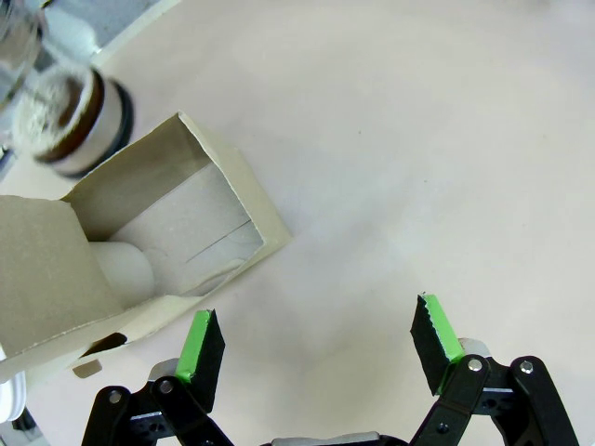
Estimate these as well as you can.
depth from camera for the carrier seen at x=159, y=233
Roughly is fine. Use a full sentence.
The carrier seen at x=159, y=233 appears at a camera distance of 25 cm.
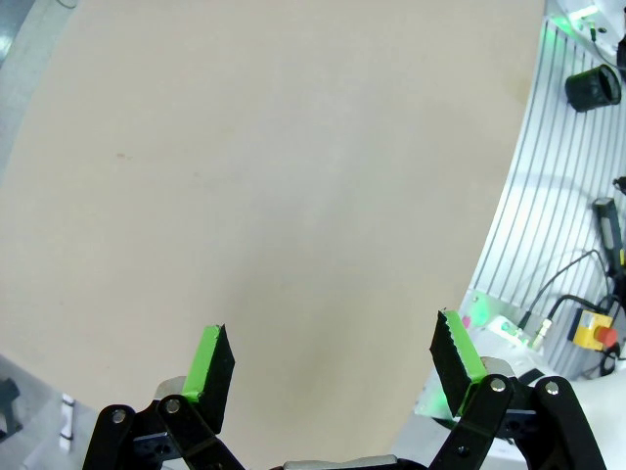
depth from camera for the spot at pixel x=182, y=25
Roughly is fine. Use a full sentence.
The spot at pixel x=182, y=25 appears at a camera distance of 34 cm.
